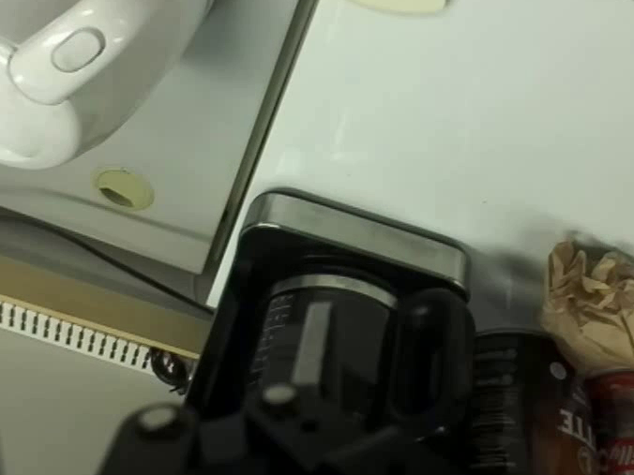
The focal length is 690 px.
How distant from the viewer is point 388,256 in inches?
21.98

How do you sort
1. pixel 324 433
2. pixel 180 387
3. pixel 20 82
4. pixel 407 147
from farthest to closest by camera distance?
1. pixel 180 387
2. pixel 407 147
3. pixel 20 82
4. pixel 324 433

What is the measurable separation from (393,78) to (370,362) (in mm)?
209

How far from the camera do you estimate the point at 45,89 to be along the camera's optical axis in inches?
17.67

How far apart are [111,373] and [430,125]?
0.524 metres

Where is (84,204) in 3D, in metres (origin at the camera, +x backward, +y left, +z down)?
(-0.866, 0.276, -0.039)

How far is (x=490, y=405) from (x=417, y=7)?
356 millimetres

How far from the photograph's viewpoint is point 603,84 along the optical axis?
1.440 feet

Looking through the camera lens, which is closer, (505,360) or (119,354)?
(505,360)

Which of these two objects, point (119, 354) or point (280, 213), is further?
point (119, 354)

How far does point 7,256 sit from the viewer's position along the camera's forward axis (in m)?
0.854

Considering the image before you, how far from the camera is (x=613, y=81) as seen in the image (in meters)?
0.436

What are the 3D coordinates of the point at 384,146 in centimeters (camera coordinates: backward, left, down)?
(-52.4, -5.2, -6.9)

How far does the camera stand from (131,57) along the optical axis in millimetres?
480

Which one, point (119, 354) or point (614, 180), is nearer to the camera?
point (614, 180)

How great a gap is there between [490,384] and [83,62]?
420mm

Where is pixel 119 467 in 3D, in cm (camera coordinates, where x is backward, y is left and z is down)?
(-10.1, 2.8, 3.3)

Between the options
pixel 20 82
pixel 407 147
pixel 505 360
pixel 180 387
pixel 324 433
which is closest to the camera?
pixel 324 433

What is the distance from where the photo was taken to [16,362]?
32.37 inches

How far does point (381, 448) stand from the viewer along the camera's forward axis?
3.75 inches

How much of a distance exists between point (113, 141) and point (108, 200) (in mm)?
96

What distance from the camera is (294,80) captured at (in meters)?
0.502

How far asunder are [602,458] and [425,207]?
28.5 cm
